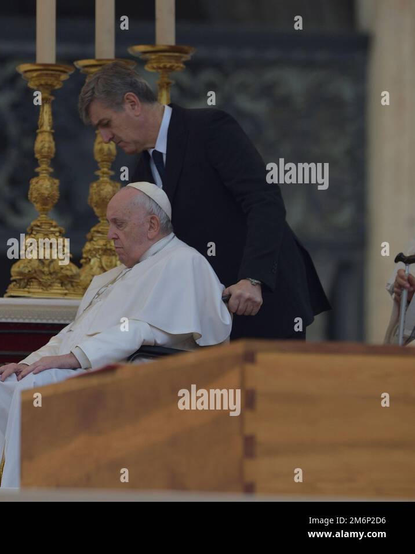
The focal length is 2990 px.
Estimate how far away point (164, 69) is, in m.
12.289
